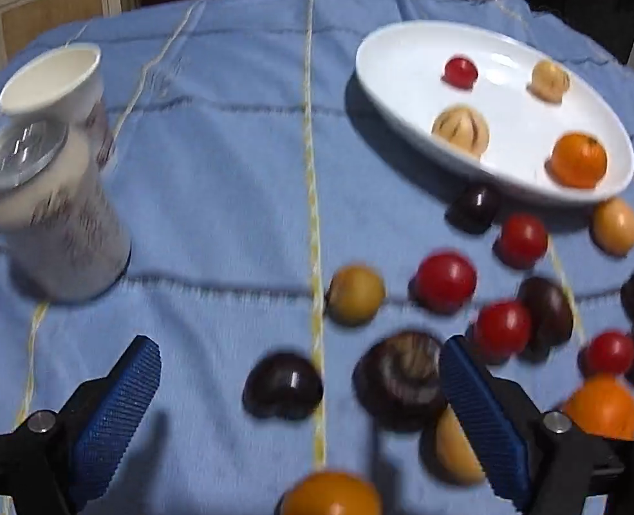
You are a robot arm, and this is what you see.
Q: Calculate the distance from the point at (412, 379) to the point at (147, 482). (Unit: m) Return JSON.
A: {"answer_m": 0.127}
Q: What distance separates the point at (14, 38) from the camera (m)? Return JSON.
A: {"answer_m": 0.860}
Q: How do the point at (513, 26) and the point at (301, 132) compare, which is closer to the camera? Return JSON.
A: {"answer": "point at (301, 132)"}
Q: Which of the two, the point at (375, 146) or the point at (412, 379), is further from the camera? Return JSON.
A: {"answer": "point at (375, 146)"}
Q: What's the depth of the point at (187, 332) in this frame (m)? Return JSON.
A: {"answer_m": 0.190}
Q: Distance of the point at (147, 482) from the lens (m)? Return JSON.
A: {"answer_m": 0.145}
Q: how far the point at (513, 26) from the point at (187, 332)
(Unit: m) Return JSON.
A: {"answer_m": 0.545}
